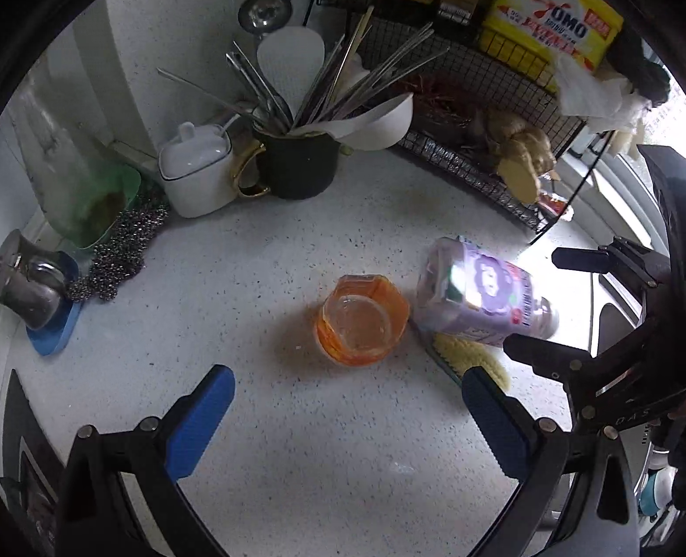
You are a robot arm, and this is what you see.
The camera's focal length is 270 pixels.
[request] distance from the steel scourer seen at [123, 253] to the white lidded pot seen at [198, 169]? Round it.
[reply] around 11 cm
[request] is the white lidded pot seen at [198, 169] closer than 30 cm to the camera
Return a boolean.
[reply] true
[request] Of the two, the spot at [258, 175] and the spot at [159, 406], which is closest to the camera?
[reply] the spot at [159, 406]
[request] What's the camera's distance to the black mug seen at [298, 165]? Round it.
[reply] around 22 cm
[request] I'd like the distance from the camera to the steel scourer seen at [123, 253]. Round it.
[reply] around 19 cm
